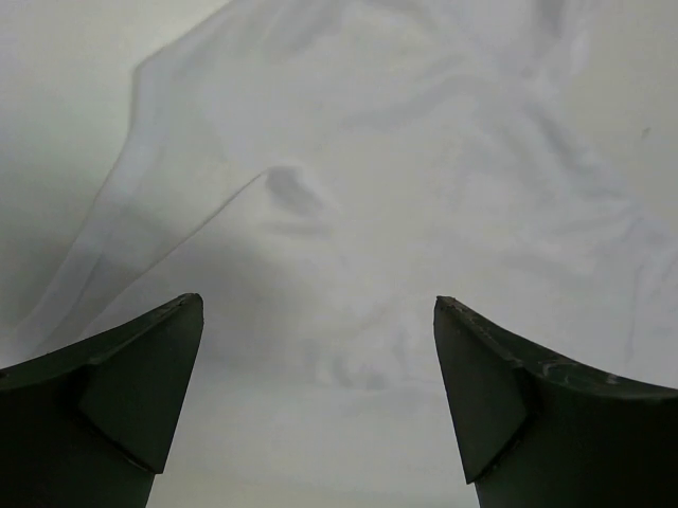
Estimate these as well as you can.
depth of the point at [574, 110]:
0.308 m
nearer of the point at [440, 40] and the point at [552, 227]:
The point at [440, 40]
the point at [640, 66] depth (from camera):
0.321 m
the point at [561, 334] ↔ the point at [552, 227] distance:
0.102 m
